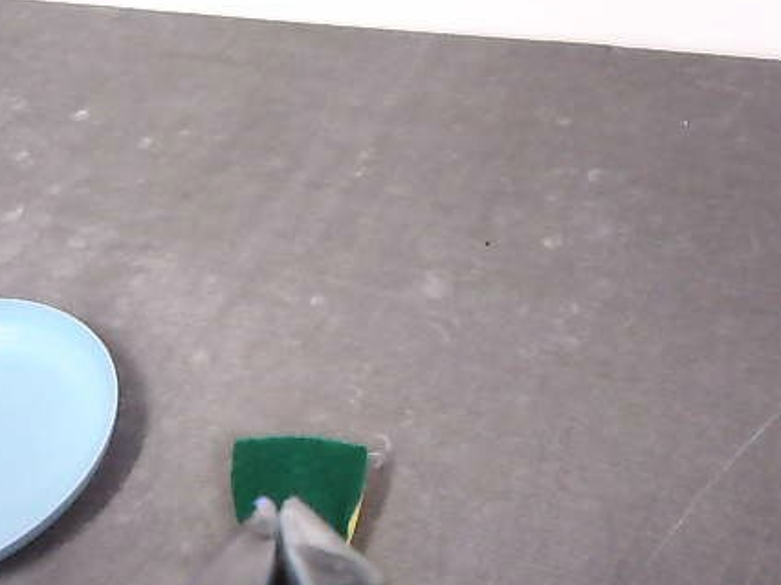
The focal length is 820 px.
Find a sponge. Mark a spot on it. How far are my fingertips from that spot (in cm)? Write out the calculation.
Where the fingertips would meet: pixel (279, 527), depth ≈ 13.4 cm
Sponge: pixel (316, 470), depth ≈ 39.6 cm
Ahead = object depth − fingertip depth = 39.6 − 13.4 = 26.2 cm
Right of the fingertips ≈ 1.7 cm
Down from the fingertips ≈ 2.3 cm
Straight-line distance = √(ahead² + right² + down²) = √(26.2² + 1.7² + 2.3²) = 26.4 cm
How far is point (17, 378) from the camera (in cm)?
50.2
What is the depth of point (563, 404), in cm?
45.4
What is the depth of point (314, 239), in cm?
57.4
